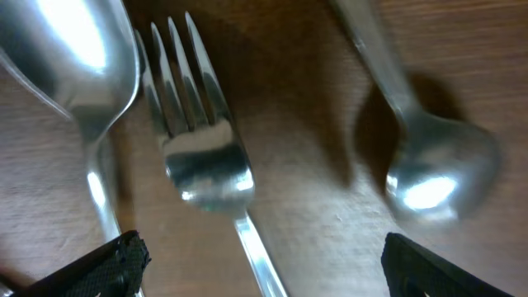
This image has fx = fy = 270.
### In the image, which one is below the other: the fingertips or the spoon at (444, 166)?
the fingertips

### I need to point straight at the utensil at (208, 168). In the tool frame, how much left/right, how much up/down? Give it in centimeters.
left by 1.8, up by 2.6

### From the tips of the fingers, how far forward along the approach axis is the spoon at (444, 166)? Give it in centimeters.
1.4

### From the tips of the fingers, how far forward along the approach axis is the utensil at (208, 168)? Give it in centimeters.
0.9

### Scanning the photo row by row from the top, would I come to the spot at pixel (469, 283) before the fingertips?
no

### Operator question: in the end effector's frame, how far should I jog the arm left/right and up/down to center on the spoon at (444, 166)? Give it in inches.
right by 2.6, up by 1.0

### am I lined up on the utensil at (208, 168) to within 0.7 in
no

